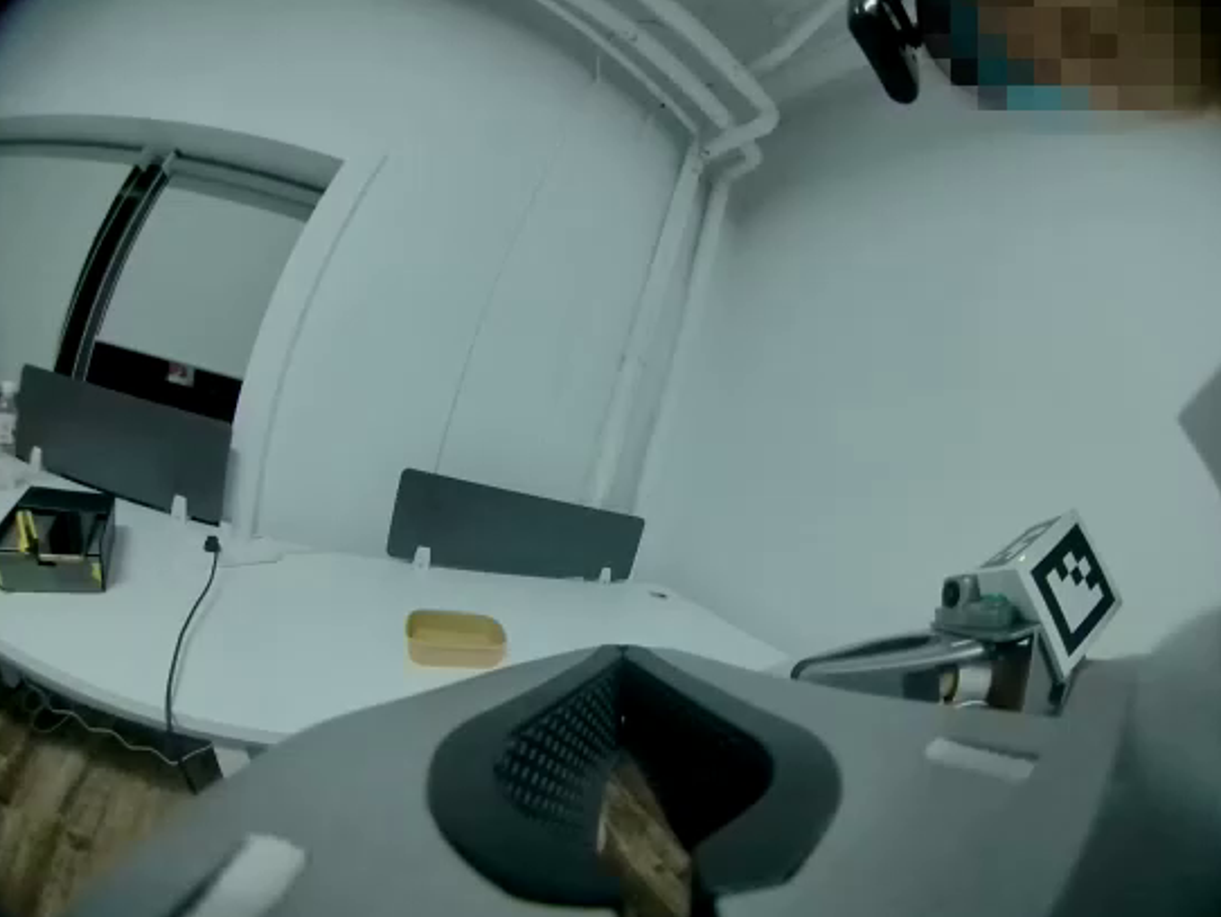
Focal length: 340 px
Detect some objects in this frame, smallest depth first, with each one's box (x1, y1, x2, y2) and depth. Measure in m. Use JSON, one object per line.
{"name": "yellow plastic tray", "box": [405, 611, 507, 669], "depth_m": 0.542}
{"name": "dark desk divider", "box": [387, 469, 644, 579], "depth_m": 0.874}

